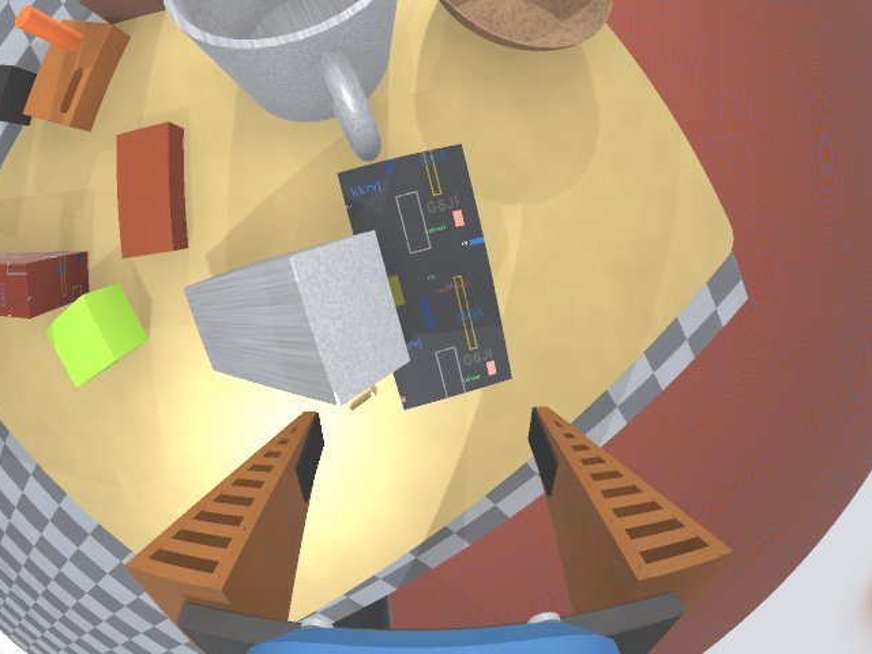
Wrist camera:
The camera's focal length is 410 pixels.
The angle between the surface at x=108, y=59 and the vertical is 0°.
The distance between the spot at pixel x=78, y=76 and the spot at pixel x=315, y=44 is 7.1 in.
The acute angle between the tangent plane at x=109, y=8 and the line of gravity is 0°.
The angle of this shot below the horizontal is 73°.
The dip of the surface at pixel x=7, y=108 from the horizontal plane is 89°.
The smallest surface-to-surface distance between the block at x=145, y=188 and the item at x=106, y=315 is 0.9 in.
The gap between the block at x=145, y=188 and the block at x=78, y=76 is 1.5 in.
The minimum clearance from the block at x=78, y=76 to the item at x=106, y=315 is 3.8 in.
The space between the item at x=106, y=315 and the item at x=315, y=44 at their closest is 5.1 in.
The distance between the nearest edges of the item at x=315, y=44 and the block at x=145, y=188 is 1.6 in.
